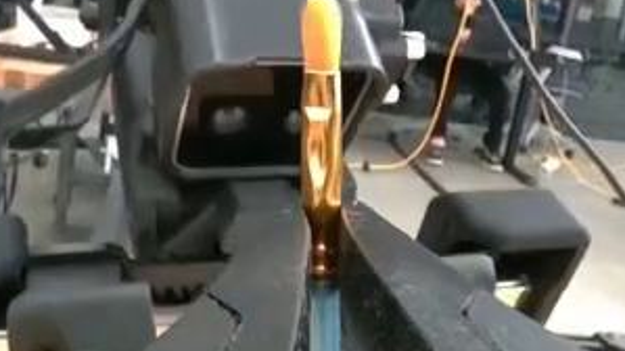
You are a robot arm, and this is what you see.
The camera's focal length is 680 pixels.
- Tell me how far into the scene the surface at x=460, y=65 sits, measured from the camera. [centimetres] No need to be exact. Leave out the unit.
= 450
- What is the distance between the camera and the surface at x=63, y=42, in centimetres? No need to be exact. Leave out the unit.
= 152
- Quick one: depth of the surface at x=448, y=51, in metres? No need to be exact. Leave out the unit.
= 4.15
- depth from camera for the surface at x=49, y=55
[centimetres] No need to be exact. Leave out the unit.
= 145
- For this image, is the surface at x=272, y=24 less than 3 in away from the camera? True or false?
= false
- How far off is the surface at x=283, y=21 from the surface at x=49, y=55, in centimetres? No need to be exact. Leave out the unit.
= 143
